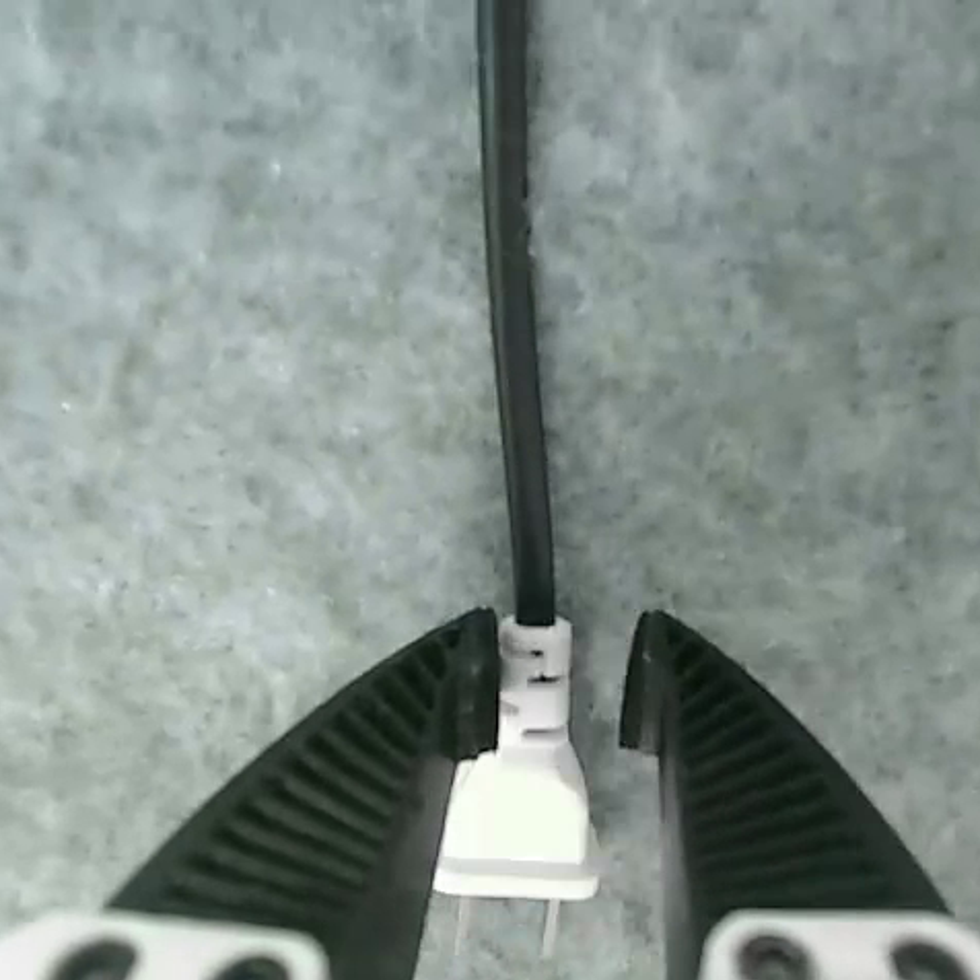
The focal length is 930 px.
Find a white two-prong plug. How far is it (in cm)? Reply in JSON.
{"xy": [521, 838], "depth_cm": 12.9}
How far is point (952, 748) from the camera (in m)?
0.134
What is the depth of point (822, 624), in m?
0.129
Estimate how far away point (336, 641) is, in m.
0.130
